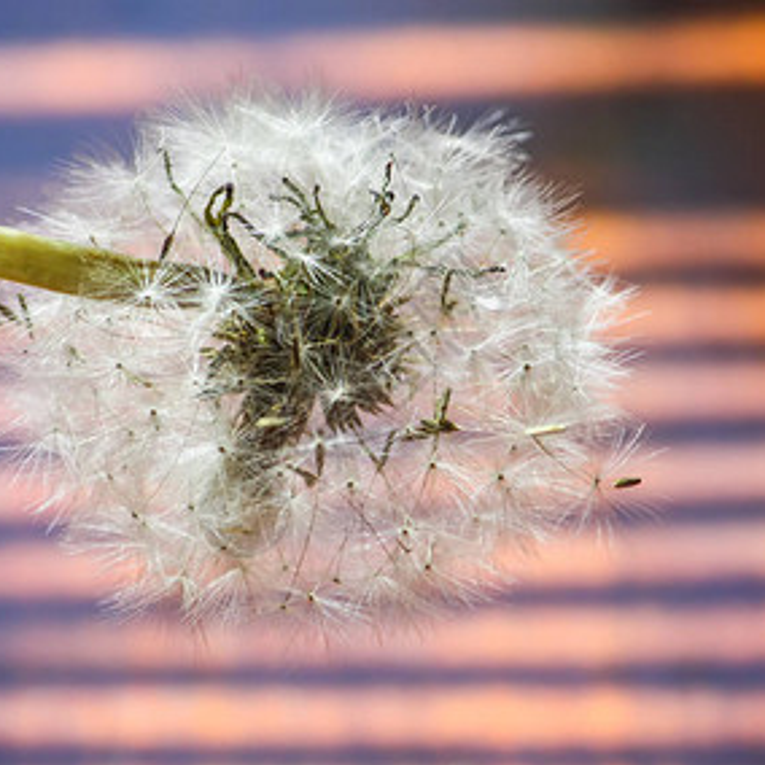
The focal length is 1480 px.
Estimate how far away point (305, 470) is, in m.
0.102
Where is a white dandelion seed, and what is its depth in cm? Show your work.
Location: (313, 362)
Edges: (6, 367), (615, 356)
Span in the image = sqrt((615 - 6)^2 + (367 - 356)^2) = 609 px
True span ≈ 4.3 cm
Distance = focal length * true span / span in the image = 1480 * 4.3 / 609 = 10.4 cm
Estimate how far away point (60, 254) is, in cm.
10.0
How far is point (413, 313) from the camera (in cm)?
10.3
